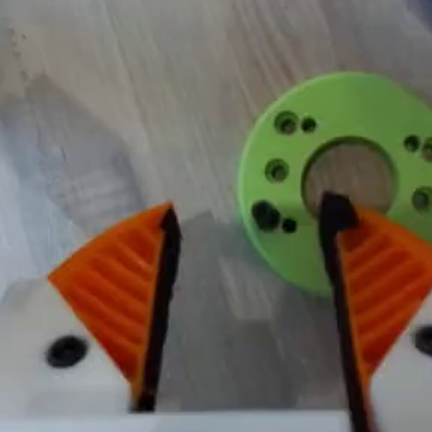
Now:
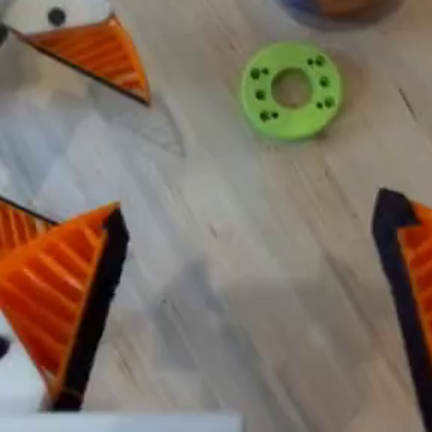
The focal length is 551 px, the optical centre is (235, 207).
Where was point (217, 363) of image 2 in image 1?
out of view
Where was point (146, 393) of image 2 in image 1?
out of view
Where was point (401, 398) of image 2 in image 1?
out of view
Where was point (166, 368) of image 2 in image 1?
out of view
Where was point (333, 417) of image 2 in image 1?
out of view
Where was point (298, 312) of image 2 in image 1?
out of view
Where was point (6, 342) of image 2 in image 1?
on the gripper
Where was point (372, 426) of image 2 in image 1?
out of view
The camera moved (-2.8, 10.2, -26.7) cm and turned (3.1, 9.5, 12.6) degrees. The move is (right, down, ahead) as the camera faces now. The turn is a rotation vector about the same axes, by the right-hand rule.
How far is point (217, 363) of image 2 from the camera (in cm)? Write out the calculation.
Match in image 1: out of view, so can't triangulate
Estimated depth ≈ 48.4 cm
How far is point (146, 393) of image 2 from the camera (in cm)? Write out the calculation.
Match in image 1: out of view, so can't triangulate
Estimated depth ≈ 48.0 cm
